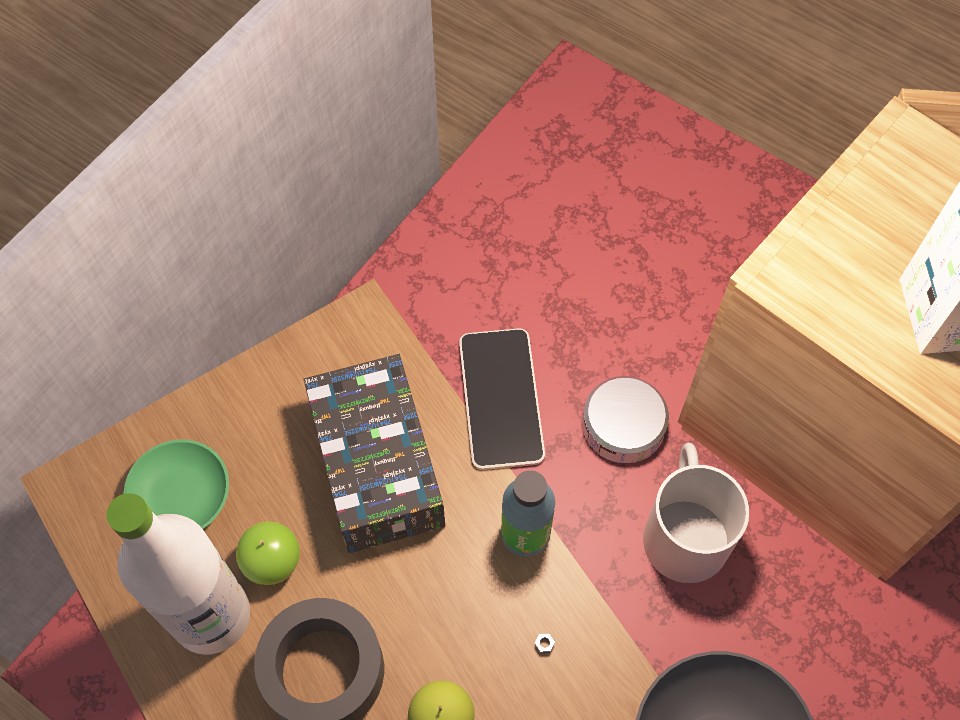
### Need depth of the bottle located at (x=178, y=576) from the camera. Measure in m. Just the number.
0.96

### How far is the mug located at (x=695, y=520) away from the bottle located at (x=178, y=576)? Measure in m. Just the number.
0.51

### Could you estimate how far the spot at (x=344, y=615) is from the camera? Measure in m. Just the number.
1.11

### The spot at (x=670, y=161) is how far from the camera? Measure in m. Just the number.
1.39

